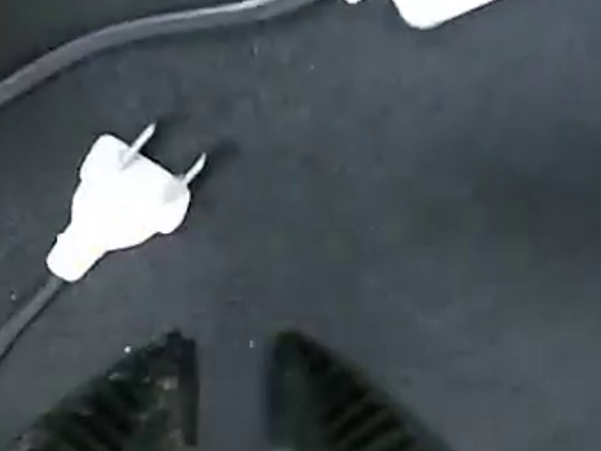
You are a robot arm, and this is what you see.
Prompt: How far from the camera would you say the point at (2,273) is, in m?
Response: about 0.201 metres

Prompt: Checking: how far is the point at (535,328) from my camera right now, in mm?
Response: about 200 millimetres

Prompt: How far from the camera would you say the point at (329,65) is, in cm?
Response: about 16.3 centimetres

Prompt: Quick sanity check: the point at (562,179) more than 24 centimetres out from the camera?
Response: nope

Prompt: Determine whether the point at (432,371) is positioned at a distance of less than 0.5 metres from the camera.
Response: yep

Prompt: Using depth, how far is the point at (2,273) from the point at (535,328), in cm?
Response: about 13.3 centimetres

